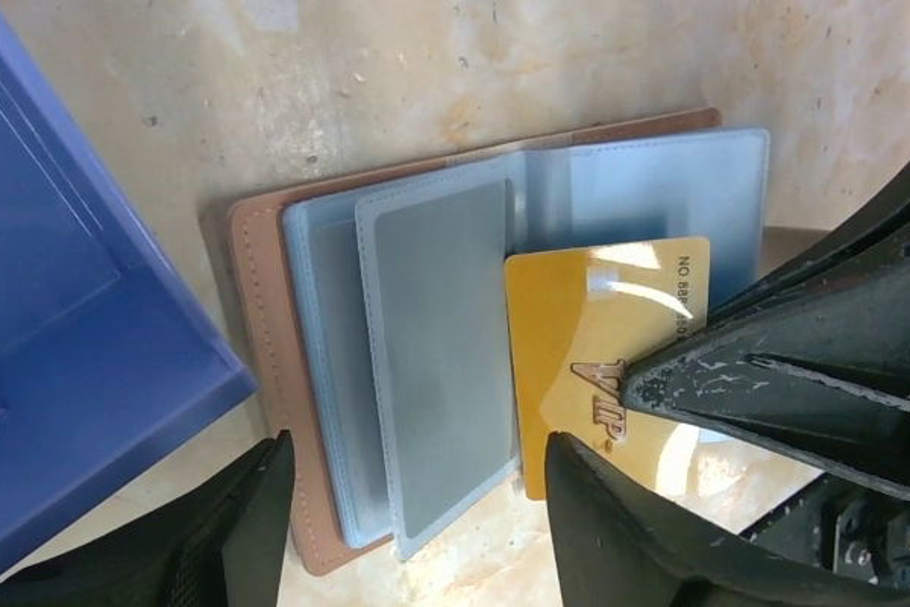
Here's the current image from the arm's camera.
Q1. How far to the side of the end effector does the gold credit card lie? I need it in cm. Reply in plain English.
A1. The left/right displacement of the gold credit card relative to the tool tip is 5.2 cm to the right.

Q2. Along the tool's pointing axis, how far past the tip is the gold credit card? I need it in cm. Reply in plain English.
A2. The approach-axis offset between the TCP and the gold credit card is 4.8 cm.

